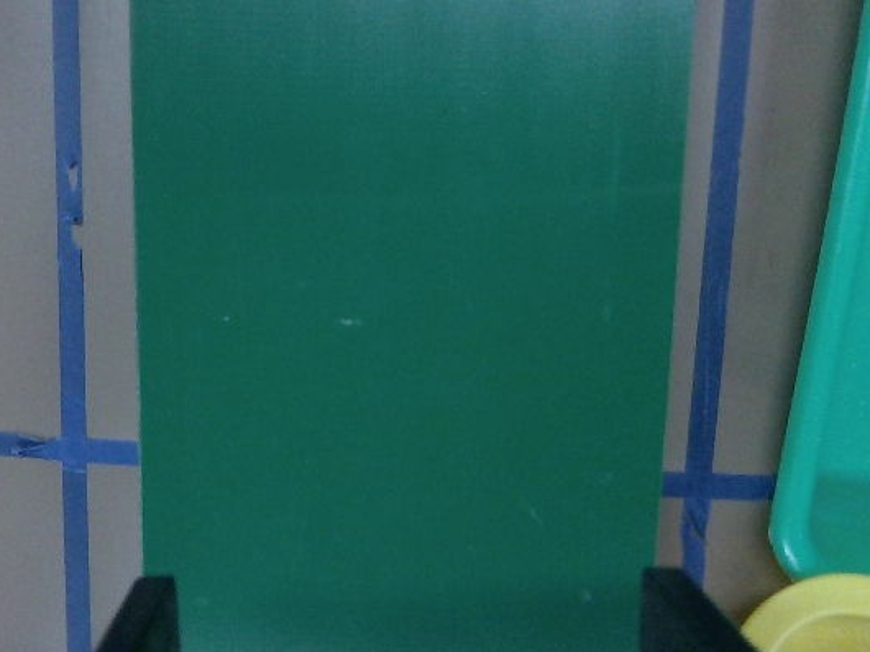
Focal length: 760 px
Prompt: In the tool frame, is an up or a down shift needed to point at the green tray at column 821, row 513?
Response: down

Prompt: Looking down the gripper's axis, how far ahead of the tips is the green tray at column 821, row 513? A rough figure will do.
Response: 4 inches

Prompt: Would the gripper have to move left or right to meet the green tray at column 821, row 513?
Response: right

